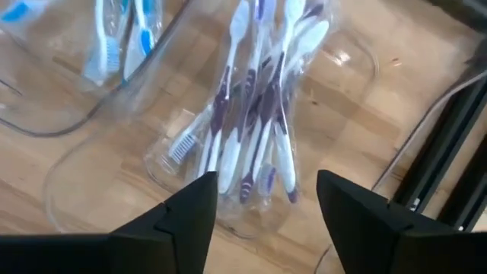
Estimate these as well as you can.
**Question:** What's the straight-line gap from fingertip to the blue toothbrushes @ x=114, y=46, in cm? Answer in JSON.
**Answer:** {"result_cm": 16.9}

